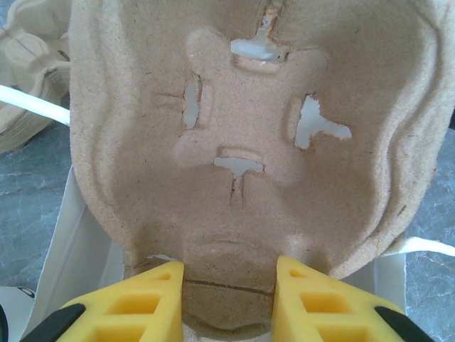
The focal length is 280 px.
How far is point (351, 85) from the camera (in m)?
0.09
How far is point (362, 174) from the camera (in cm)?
8.8
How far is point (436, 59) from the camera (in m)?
0.07
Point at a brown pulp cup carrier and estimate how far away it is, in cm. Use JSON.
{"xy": [249, 128], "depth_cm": 11.0}
